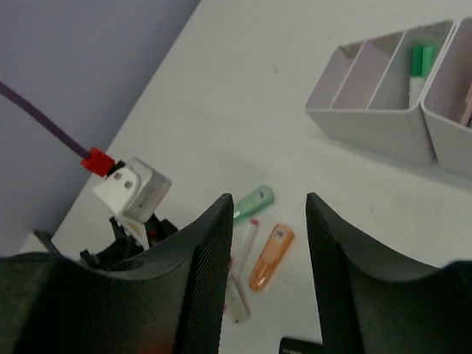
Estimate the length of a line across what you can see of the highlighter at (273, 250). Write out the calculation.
Real size ≈ 8.7 cm
Edge pixels: (252, 289), (287, 226)
Size in pixels = √((287 - 252)² + (289 - 226)²) = 72 px
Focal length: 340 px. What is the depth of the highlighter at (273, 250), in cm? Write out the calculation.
Distance from the camera = focal length × real size / size in pixels = 340 × 8.7 / 72 = 41.1 cm
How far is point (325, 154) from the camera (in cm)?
44.6
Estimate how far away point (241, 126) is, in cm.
53.8
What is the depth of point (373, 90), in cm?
36.5
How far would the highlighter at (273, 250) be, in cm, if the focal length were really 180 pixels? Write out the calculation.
Distance from the camera = focal length × real size / size in pixels = 180 × 8.7 / 72 = 21.7 cm
